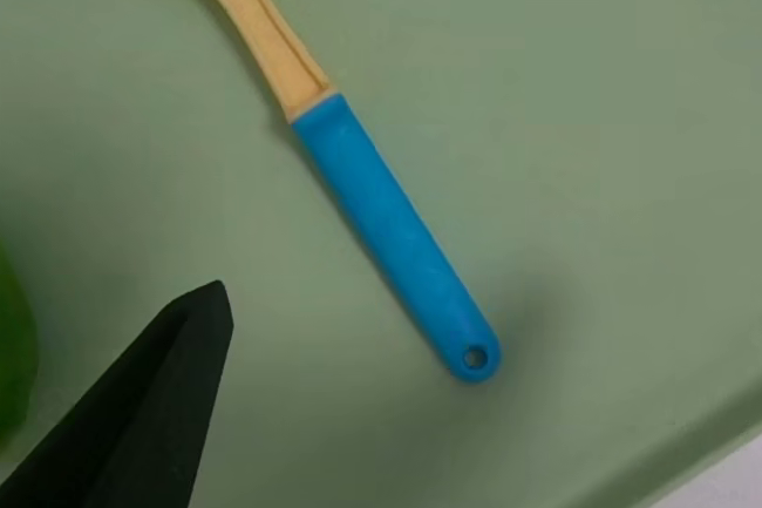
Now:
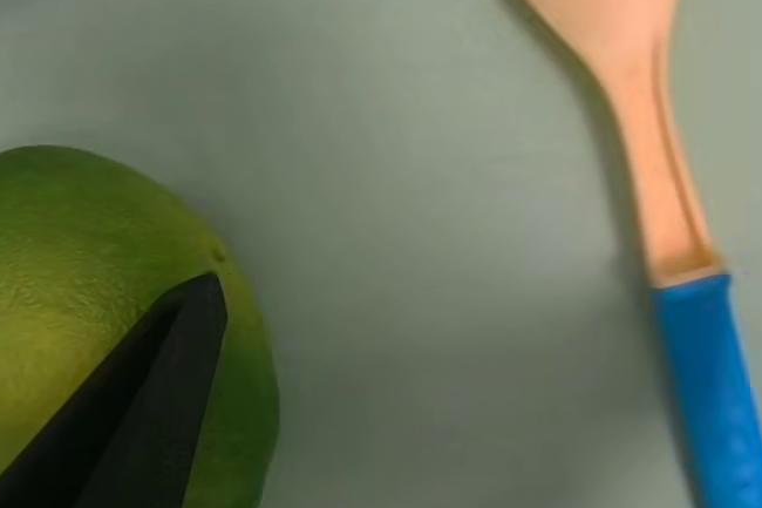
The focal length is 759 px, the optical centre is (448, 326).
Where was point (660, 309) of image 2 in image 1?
[301, 136]
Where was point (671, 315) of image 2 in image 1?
[311, 138]
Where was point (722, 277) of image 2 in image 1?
[336, 97]
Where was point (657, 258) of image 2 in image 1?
[288, 102]
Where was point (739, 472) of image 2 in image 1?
[409, 246]
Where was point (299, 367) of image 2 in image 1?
[43, 293]
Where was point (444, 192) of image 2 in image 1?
[117, 110]
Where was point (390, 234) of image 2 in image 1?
[84, 157]
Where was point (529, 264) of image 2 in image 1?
[203, 146]
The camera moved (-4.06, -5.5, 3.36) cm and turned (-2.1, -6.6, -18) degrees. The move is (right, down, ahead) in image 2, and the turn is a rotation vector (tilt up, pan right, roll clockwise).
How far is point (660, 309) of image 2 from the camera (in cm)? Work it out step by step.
Match in image 1: (301, 136)
Lens distortion: small
Corrected for the turn = (301, 136) rotated by (2.1, 6.6, 18) degrees = (457, 86)
Disparity in y = 86 - 309 = -223 px
Pixels from centre = 86 - 326 = -240 px
Depth = (focal length · move down - pixels from centre · move ahead) / disparity = (759 · (-5.5) - (-240) · 3.36) / (-223) = (-4174.5 - (-806.4)) / (-223) = -3368.1 / (-223) = 15.1 cm
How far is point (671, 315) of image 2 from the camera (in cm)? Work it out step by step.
Match in image 1: (311, 138)
Lens distortion: small
Corrected for the turn = (311, 138) rotated by (2.1, 6.6, 18) degrees = (466, 91)
Disparity in y = 91 - 315 = -224 px
Pixels from centre = 91 - 326 = -235 px
Depth = (focal length · move down - pixels from centre · move ahead) / disparity = (759 · (-5.5) - (-235) · 3.36) / (-224) = (-4174.5 - (-789.6)) / (-224) = -3384.9 / (-224) = 15.1 cm
